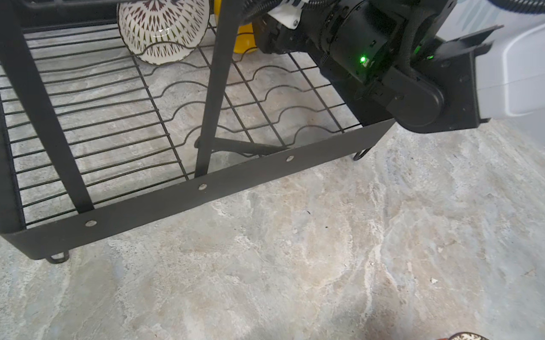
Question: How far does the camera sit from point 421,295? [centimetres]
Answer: Approx. 33.4 cm.

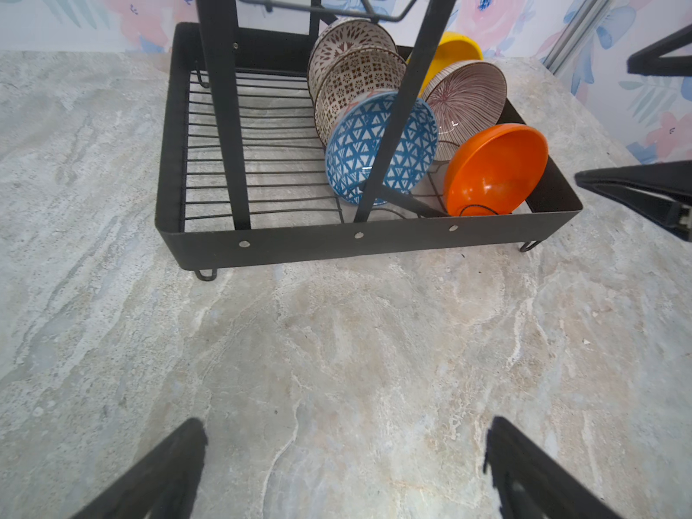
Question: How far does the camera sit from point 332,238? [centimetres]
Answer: Approx. 26.8 cm.

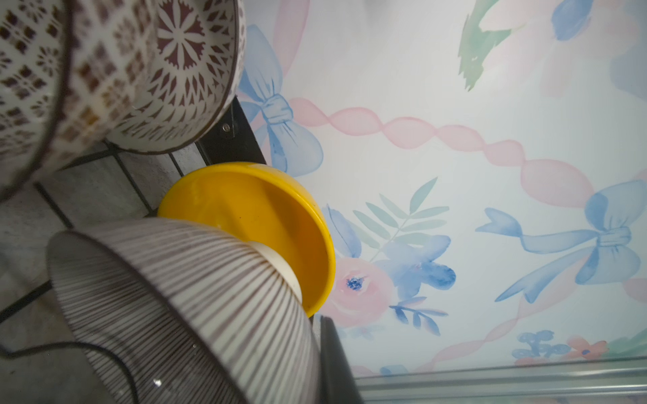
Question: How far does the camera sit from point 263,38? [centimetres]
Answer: Approx. 20.7 cm.

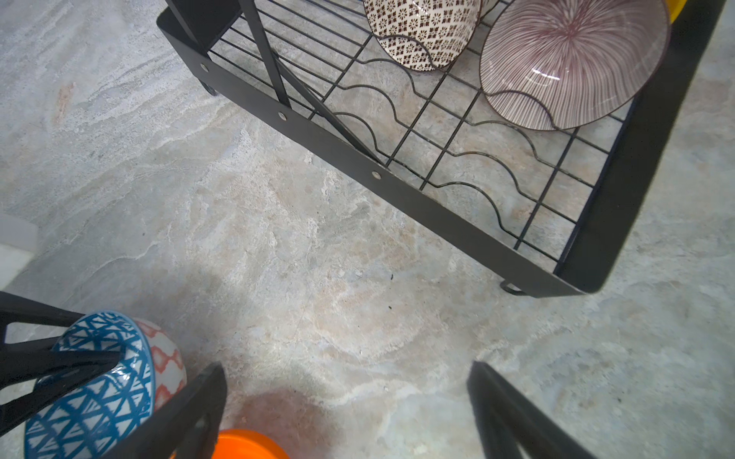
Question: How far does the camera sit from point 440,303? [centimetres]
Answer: Approx. 22.7 cm.

